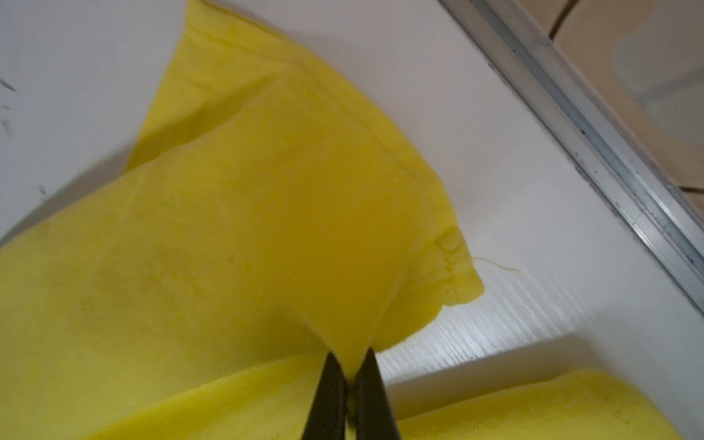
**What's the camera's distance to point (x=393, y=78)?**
about 0.166 metres

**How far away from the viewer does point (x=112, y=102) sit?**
about 0.171 metres

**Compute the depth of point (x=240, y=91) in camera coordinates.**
about 0.150 metres

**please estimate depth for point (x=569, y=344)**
about 0.164 metres

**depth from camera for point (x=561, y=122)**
about 0.168 metres

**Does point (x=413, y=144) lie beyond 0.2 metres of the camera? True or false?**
false

